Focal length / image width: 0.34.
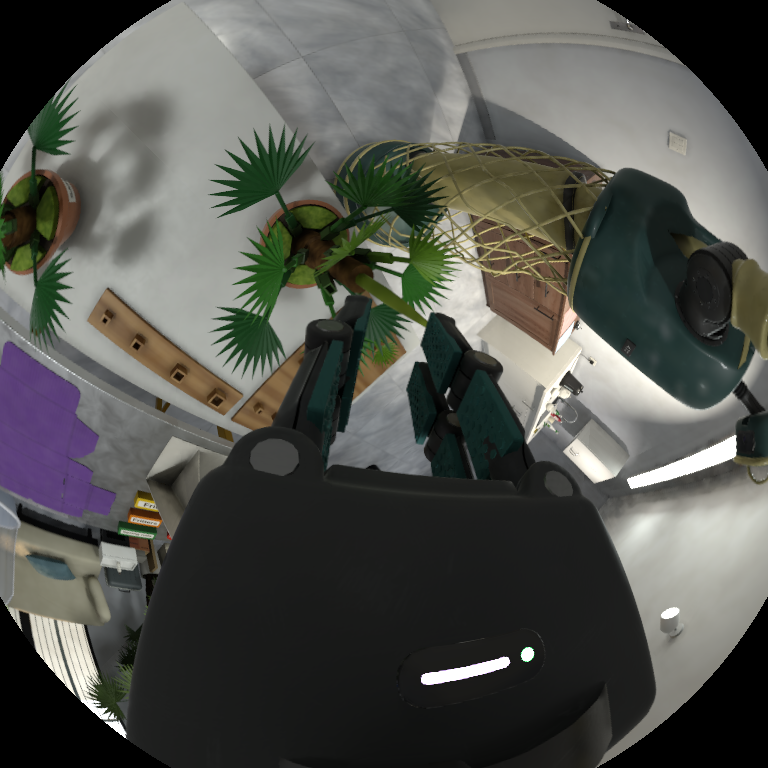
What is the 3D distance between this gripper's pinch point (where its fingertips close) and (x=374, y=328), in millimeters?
307

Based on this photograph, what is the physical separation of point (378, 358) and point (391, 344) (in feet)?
0.152

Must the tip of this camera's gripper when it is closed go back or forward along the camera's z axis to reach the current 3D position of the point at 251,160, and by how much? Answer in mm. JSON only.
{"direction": "forward", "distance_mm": 41}

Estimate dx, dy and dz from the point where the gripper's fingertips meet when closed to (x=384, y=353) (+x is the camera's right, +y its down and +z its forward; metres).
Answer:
(-0.003, -0.063, 0.505)

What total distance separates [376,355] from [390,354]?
34mm

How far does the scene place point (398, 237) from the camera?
1.125 m

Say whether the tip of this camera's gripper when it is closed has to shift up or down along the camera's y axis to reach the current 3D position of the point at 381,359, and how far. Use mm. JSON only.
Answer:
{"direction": "up", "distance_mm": 49}

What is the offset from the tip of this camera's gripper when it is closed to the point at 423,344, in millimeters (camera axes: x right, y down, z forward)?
(17, -11, 9)

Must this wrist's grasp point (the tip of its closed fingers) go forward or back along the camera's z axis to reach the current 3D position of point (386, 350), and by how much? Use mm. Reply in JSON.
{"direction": "forward", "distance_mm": 506}

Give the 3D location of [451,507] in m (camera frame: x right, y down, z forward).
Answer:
(0.010, 0.019, 0.036)

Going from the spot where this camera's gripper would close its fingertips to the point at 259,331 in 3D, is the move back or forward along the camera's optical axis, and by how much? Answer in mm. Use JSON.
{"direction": "forward", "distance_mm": 188}

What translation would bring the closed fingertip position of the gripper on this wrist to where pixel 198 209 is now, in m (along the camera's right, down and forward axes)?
(-0.316, -0.283, 0.169)

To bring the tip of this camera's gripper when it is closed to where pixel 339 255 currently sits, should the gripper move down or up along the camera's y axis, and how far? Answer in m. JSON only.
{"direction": "up", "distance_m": 0.093}

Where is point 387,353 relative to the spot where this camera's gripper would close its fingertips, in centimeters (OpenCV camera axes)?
(0.5, -6.3, 50.4)

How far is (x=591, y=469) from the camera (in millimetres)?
2603

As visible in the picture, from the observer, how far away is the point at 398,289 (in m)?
1.618

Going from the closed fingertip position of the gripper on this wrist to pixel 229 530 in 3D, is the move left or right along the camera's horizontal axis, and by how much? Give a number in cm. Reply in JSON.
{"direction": "left", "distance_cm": 2.3}

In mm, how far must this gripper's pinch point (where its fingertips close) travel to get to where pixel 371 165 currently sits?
194

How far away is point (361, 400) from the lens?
212.5 centimetres

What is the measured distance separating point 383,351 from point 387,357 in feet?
0.060
